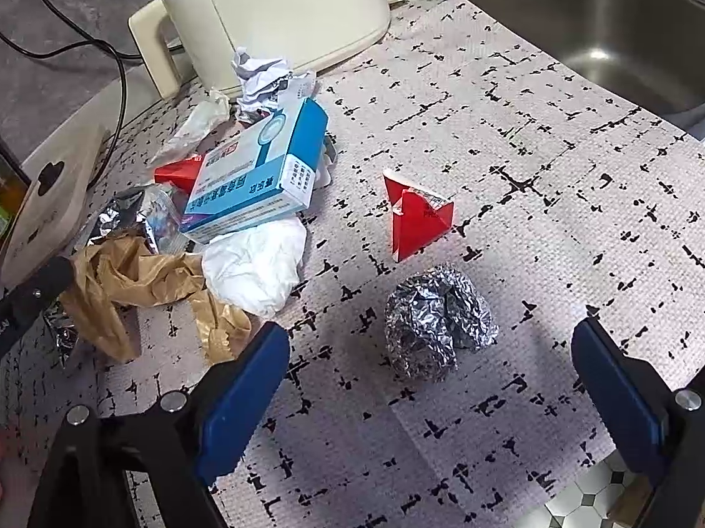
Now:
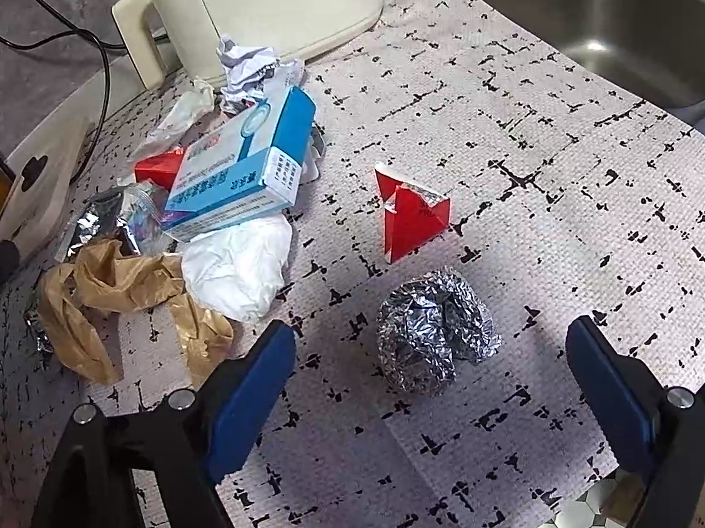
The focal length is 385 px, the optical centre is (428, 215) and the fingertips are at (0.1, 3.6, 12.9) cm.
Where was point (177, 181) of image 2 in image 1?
[196, 186]
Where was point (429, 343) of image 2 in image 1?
[431, 330]
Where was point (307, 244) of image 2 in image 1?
[320, 245]
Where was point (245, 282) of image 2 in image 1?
[262, 279]
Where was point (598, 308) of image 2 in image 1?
[591, 303]
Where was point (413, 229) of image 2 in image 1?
[418, 230]
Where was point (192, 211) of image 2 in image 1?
[211, 213]
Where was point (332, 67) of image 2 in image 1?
[342, 79]
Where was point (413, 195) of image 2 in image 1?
[418, 199]
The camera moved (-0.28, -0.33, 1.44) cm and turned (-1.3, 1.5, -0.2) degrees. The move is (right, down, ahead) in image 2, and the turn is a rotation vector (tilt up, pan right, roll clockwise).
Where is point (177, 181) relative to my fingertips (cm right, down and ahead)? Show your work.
In image 1: (196, 186)
Lens distortion: too large to triangulate
Depth ≈ 20.6 cm
Right of the camera ≈ -16.0 cm
Down from the camera ≈ -2.2 cm
Offset = (right, down, depth) - fingertips = (-16.0, -2.2, 20.6) - (0.1, 3.6, 12.9) = (-16.1, -5.8, 7.7) cm
Between the fingers? no
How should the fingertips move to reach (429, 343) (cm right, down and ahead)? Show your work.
In image 1: (431, 330)
Lens distortion: small
Corrected for the turn = (431, 330) rotated by (1.3, -1.5, 0.2) degrees = (421, 321)
Disparity in y = 321 - 343 = -22 px
Pixels from centre = 321 - 215 = 106 px
Depth = (focal length * move down - pixels from centre * move ahead) / disparity = (385 * (-0.33) - 106 * 1.44) / (-22) = (-127.05 - 152.64) / (-22) = -279.69 / (-22) = 12.7 cm
Right of the camera ≈ 0.0 cm
Down from the camera ≈ 4.4 cm
Offset = (right, down, depth) - fingertips = (0.0, 4.4, 12.7) - (0.1, 3.6, 12.9) = (-0.1, 0.8, -0.2) cm
Between the fingers? yes
